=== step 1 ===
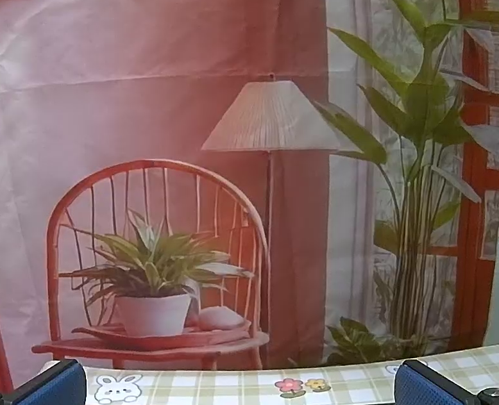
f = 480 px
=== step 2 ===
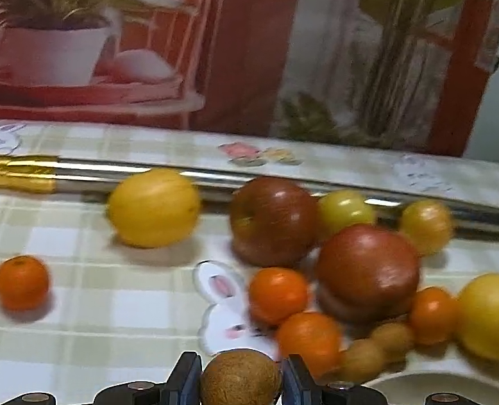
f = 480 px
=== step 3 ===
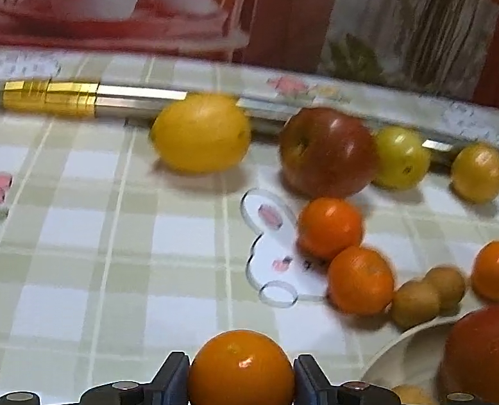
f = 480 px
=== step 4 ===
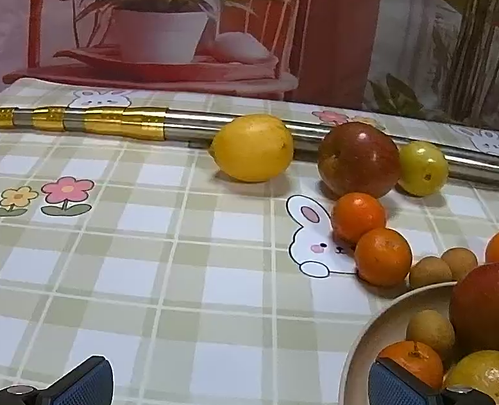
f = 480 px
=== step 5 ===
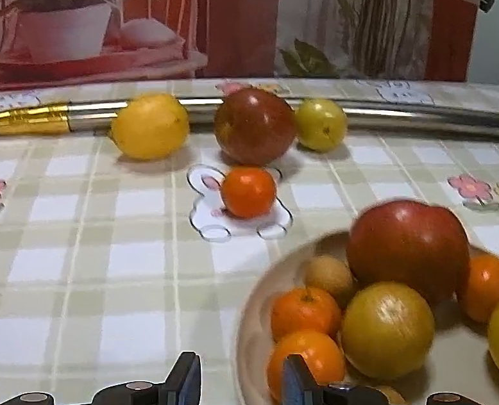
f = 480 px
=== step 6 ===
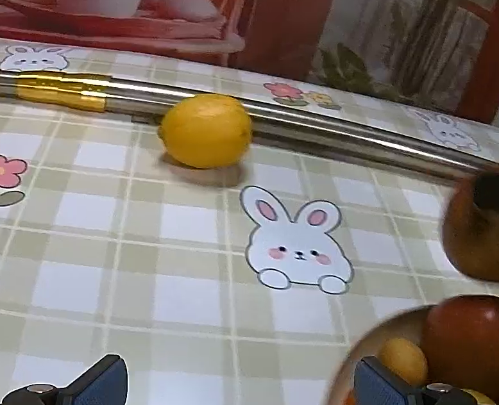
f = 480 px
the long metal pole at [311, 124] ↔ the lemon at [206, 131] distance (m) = 0.11
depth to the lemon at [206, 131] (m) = 0.32
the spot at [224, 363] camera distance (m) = 0.23
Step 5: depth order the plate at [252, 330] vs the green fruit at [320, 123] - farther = green fruit
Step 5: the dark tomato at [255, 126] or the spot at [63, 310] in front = spot at [63, 310]
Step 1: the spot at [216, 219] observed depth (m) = 0.85
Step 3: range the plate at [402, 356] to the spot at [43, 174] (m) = 0.24
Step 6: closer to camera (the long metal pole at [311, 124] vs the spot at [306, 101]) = long metal pole at [311, 124]
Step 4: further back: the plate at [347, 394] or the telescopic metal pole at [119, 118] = telescopic metal pole
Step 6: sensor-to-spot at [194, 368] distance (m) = 0.22
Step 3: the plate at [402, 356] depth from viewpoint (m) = 0.21
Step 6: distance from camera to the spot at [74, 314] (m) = 0.23
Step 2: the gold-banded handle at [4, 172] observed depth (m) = 0.35
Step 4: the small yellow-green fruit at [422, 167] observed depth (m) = 0.38
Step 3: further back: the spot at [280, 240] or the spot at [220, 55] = spot at [220, 55]
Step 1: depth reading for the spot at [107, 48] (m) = 0.77
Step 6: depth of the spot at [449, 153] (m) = 0.42
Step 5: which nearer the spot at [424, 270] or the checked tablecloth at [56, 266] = spot at [424, 270]
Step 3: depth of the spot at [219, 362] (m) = 0.13
